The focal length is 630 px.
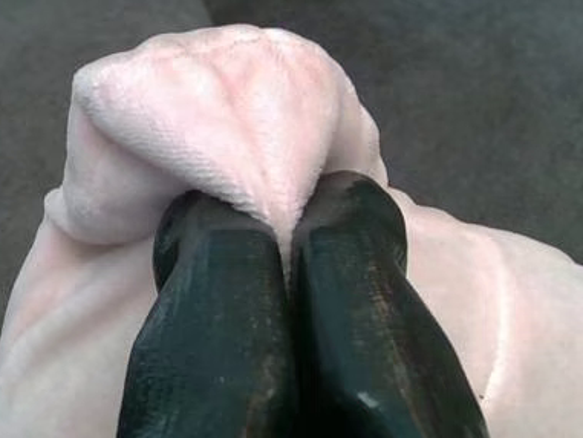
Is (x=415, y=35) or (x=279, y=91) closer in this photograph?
(x=279, y=91)

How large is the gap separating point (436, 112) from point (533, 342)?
1.162 ft

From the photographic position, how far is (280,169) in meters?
0.084

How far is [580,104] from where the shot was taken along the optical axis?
473 mm

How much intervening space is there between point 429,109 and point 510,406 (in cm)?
36.9

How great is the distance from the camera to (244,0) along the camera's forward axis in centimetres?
59.2

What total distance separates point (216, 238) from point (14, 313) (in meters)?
0.093

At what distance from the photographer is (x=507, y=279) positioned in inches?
5.98

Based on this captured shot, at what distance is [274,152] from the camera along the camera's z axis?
0.085 m

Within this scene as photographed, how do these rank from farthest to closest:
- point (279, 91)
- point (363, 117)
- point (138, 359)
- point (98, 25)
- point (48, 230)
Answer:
point (98, 25) → point (48, 230) → point (363, 117) → point (279, 91) → point (138, 359)

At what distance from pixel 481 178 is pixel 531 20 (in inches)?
6.19

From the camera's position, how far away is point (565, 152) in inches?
18.10

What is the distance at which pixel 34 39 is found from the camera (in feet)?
1.287

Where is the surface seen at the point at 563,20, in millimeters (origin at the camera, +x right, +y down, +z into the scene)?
(218, -160, 510)

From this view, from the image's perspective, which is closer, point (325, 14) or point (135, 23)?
point (135, 23)

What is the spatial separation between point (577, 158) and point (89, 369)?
0.421m

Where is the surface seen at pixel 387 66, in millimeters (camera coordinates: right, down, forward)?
(77, -124, 503)

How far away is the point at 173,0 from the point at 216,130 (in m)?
0.462

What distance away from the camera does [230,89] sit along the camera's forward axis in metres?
0.094

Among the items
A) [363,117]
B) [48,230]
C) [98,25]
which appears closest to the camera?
[363,117]

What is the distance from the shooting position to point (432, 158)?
46.1cm

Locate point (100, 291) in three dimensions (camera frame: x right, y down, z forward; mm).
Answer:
(-40, 15, 126)
